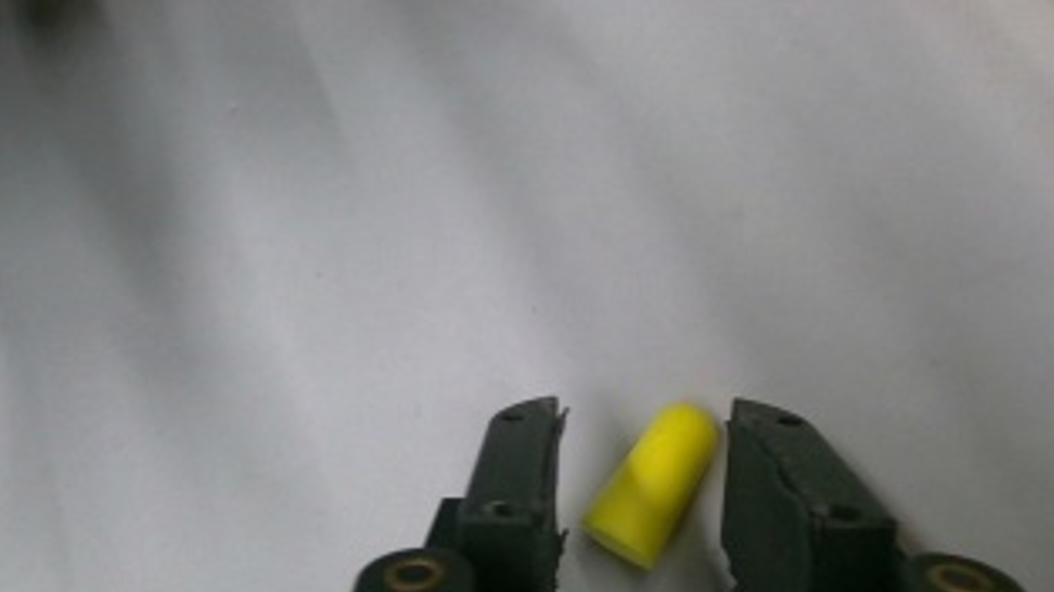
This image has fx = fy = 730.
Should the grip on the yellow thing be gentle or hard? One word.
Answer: Gentle
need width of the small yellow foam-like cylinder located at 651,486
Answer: 11mm.
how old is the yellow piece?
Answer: can't tell from a photo
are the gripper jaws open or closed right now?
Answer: open, not clamped together
